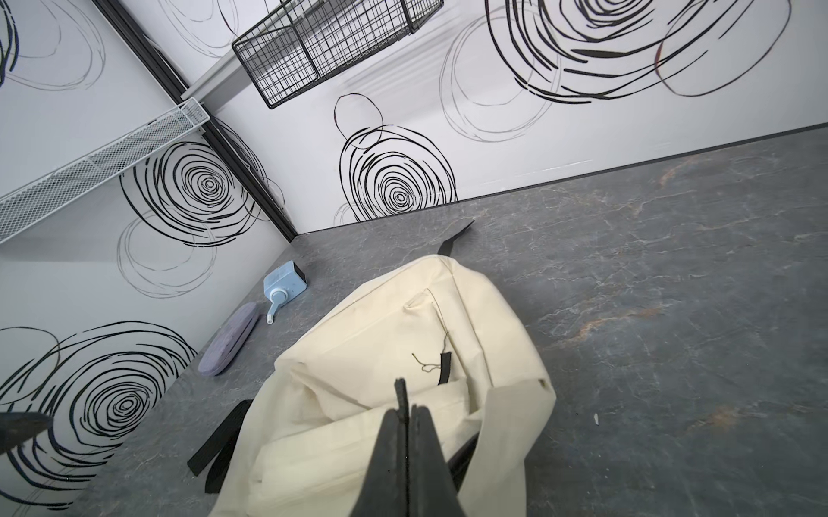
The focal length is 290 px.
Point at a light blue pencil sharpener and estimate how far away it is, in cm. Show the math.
Pixel: (286, 282)
Endpoints: (265, 277), (289, 301)
Span in pixels = sqrt((289 - 265)^2 + (301 - 277)^2) = 34 px
Actual span: about 7.2 cm
Depth = focal length * actual span / span in pixels = 290 * 7.2 / 34 = 61.4 cm
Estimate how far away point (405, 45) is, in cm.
51.7
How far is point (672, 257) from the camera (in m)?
0.331
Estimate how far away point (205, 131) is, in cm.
76.8
